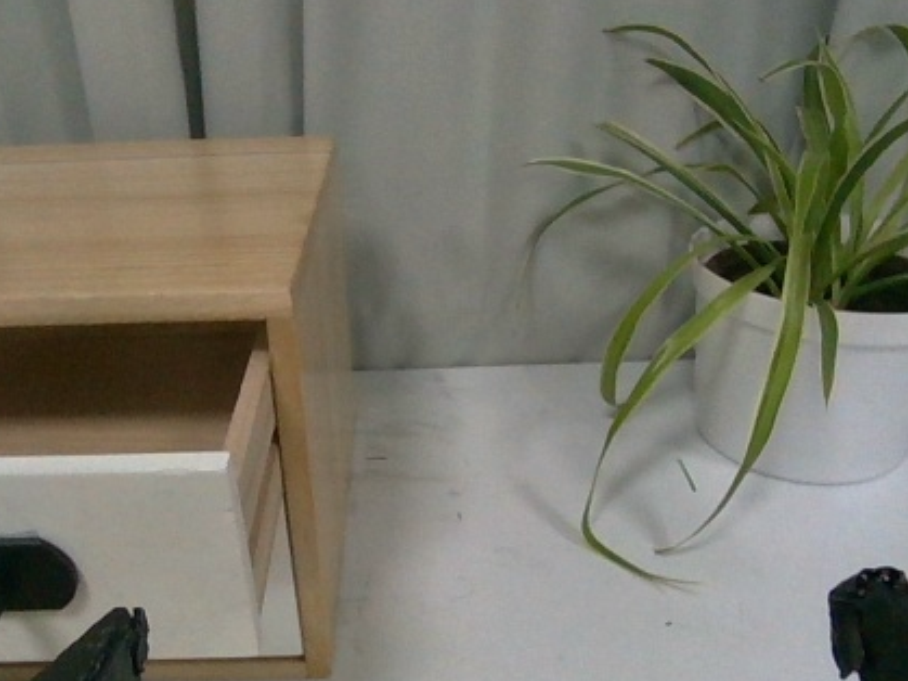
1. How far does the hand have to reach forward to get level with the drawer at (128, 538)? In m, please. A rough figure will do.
around 0.13 m
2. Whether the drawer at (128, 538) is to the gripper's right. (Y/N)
N
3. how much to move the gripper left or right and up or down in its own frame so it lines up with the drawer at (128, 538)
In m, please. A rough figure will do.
0.09 m left; 0.09 m down
